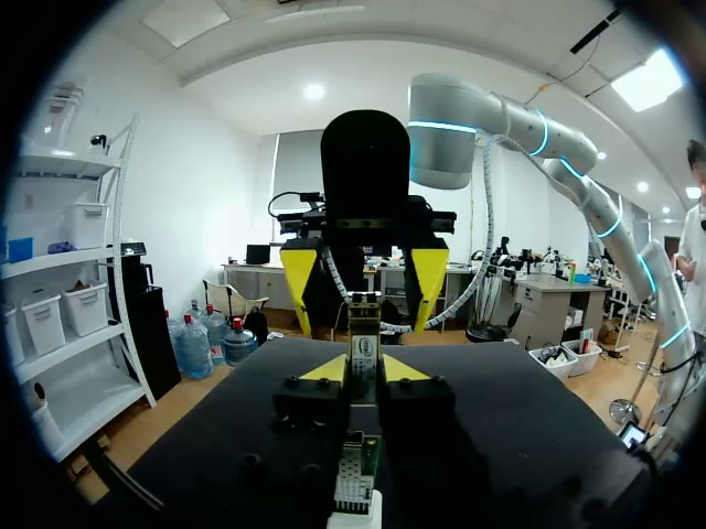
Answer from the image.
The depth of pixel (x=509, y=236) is 101.8 in.
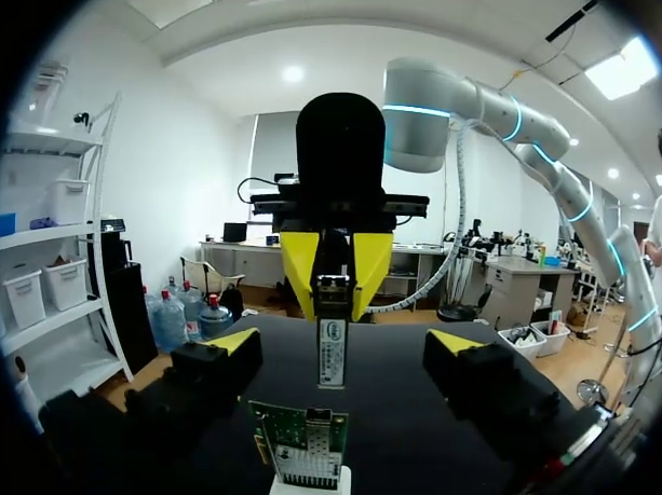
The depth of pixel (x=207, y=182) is 96.8 in.
